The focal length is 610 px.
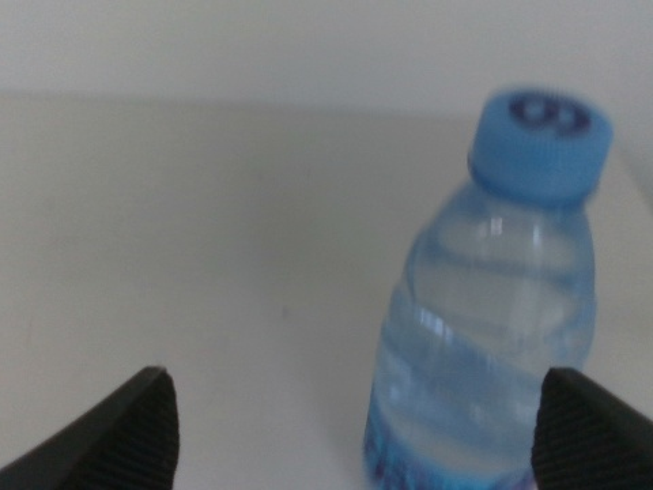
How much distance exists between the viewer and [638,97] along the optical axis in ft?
1.57

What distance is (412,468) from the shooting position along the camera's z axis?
20.4 cm

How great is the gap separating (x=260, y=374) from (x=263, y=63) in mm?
266

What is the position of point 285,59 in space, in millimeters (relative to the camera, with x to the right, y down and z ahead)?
(-31, -140, 464)

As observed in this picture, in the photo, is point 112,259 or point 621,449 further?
point 112,259

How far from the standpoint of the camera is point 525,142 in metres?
0.13

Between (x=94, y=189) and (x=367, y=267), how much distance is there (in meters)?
0.19

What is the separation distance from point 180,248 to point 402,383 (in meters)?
0.20

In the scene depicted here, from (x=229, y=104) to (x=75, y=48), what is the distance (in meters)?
0.12

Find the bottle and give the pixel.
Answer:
(498, 300)

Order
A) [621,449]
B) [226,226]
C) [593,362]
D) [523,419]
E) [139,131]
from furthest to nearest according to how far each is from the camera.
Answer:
1. [139,131]
2. [226,226]
3. [593,362]
4. [523,419]
5. [621,449]

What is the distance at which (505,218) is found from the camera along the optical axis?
146 millimetres

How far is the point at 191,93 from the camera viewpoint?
0.48m

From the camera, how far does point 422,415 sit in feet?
0.63

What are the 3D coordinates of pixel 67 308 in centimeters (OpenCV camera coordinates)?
(-13.4, 3.3, 31.8)

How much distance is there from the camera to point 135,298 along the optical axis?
1.069 feet

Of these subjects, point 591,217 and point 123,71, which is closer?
point 591,217

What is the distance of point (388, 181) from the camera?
1.402 feet
